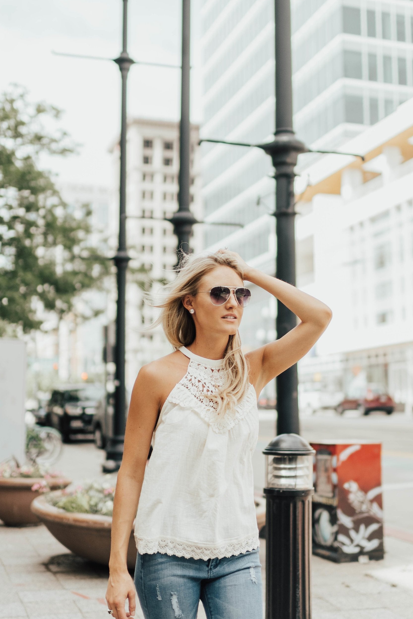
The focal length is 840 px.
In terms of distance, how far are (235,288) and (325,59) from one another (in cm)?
6182

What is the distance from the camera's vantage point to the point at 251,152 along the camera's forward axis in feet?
255

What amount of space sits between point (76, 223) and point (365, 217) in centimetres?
3929

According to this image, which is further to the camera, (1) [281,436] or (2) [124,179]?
(2) [124,179]

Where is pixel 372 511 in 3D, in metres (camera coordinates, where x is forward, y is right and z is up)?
(7.29, 1.44, -1.75)

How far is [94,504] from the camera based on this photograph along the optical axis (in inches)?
259

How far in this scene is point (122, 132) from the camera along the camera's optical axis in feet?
45.2

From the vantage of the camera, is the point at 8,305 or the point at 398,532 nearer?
the point at 398,532

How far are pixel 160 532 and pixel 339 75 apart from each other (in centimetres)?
6044

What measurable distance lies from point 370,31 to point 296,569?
192 feet

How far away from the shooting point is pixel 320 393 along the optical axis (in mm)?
56120

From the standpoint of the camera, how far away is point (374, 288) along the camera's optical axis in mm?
60536

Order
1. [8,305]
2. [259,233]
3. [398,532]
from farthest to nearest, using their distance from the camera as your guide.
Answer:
[259,233], [8,305], [398,532]

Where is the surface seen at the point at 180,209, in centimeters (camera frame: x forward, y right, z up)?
(1049, -32, 124)

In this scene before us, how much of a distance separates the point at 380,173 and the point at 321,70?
28.7 ft

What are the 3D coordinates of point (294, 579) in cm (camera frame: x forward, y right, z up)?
(371, 39, -118)

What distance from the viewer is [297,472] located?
12.3ft

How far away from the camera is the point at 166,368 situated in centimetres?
253

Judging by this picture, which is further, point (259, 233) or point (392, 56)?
point (259, 233)

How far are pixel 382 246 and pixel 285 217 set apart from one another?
182 feet

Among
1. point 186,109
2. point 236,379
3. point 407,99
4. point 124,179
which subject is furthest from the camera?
point 407,99

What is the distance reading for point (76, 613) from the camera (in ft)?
18.1

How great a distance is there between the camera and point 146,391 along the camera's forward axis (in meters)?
2.50
